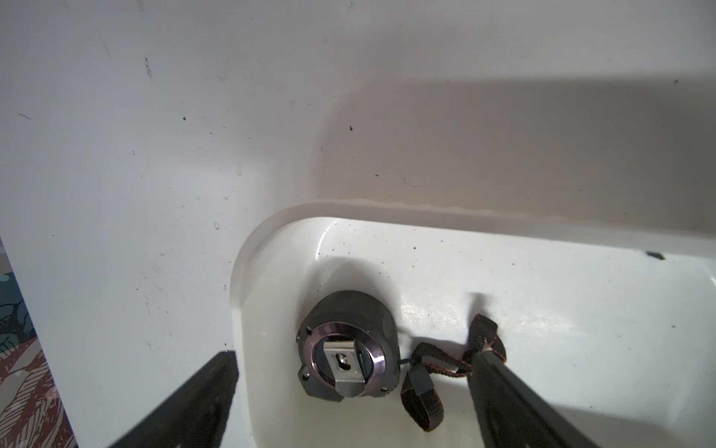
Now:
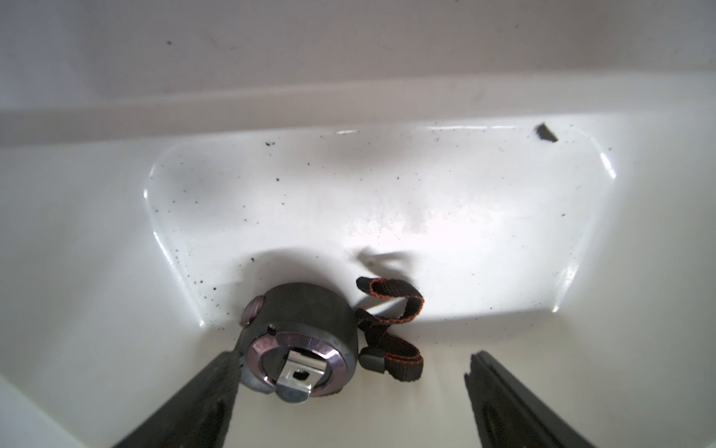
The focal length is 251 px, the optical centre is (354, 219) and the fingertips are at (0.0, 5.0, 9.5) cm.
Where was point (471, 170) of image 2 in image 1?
[580, 270]
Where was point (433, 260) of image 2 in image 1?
[535, 341]
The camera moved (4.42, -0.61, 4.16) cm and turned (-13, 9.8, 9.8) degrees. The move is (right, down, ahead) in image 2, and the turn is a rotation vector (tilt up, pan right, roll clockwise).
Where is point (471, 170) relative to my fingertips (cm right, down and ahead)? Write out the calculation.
Match in image 1: (580, 270)
Lens distortion: small
Corrected for the turn = (580, 270) rotated by (13, -9.8, -9.8) degrees = (512, 179)
Parallax in x = 512 - 471 = 41 px
Pixels from centre = 512 - 354 = 158 px
Depth = (focal length * move right - pixels from centre * move ahead) / parallax = (251 * 4.42 - 158 * 4.16) / 41 = (1109.42 - 657.28) / 41 = 452.14 / 41 = 11.0 cm
Right of the camera ≈ 5.2 cm
Down from the camera ≈ -2.0 cm
Offset = (right, down, depth) - fingertips = (5.2, -2.0, 11.0) - (0.0, 5.0, 9.5) = (5.2, -7.0, 1.5) cm
Between the fingers? no
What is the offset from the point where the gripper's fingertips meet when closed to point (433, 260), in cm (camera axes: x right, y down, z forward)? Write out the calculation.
Match in image 1: (535, 341)
Lens distortion: small
Corrected for the turn = (535, 341) rotated by (13, -9.8, -9.8) degrees = (478, 245)
Parallax in x = 478 - 433 = 45 px
Pixels from centre = 478 - 354 = 124 px
Depth = (focal length * move right - pixels from centre * move ahead) / parallax = (251 * 4.42 - 124 * 4.16) / 45 = (1109.42 - 515.84) / 45 = 593.58 / 45 = 13.2 cm
Right of the camera ≈ 4.2 cm
Down from the camera ≈ 2.0 cm
Offset = (right, down, depth) - fingertips = (4.2, 2.0, 13.2) - (0.0, 5.0, 9.5) = (4.2, -3.0, 3.7) cm
Between the fingers? no
